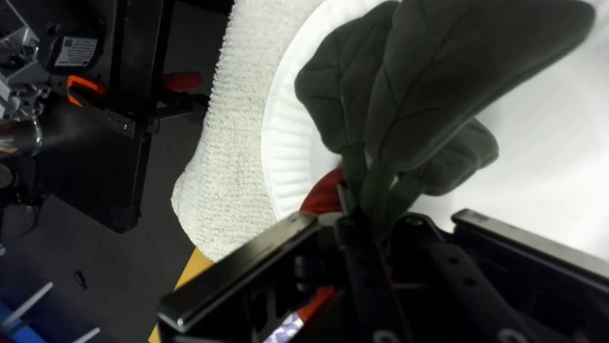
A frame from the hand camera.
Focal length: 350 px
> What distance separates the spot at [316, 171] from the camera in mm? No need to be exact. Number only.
227
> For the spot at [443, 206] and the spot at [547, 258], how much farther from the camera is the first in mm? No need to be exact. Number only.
107
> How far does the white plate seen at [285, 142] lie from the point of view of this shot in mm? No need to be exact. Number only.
223
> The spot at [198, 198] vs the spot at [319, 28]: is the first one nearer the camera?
No.
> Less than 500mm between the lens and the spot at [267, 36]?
Yes.
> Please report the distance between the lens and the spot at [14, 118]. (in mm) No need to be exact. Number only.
361
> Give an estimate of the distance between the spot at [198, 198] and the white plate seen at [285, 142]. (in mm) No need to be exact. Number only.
89
